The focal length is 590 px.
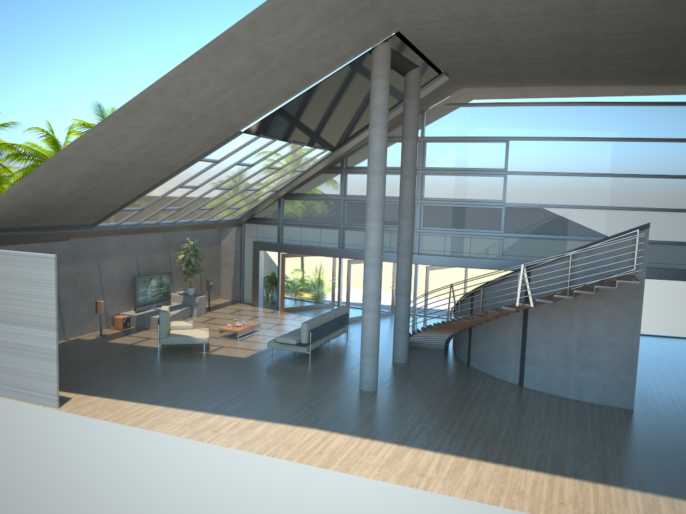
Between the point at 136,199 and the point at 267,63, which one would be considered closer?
the point at 267,63

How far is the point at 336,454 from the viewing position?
359 inches

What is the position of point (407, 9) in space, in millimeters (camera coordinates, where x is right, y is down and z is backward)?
(1089, -4180, -10005)

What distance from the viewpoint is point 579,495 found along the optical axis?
8086mm

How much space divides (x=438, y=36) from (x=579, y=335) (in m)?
6.56

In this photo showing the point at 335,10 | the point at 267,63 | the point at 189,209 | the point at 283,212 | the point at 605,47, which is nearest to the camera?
the point at 335,10

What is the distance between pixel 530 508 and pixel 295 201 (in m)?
13.8

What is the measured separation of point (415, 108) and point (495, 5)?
415cm

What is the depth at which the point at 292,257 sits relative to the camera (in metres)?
19.9

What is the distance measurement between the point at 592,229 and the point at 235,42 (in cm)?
1164

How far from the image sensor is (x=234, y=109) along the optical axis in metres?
11.5

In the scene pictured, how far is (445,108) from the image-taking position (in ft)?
56.9

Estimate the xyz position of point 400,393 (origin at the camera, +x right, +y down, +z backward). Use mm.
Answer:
(1164, 2770, -12070)

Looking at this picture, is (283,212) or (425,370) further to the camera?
(283,212)

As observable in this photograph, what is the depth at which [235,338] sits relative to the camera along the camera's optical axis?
52.7 feet

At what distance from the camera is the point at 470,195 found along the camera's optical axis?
17.3 metres

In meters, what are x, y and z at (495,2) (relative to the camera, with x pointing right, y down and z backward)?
(2.44, -4.08, -9.52)

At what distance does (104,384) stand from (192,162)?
198 inches

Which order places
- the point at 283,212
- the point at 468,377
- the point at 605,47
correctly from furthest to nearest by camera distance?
the point at 283,212
the point at 468,377
the point at 605,47

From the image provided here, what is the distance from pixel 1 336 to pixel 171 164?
474cm

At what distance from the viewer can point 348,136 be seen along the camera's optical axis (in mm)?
16489

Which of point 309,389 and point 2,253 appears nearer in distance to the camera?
point 2,253

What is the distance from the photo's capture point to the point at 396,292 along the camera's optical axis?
14190 millimetres
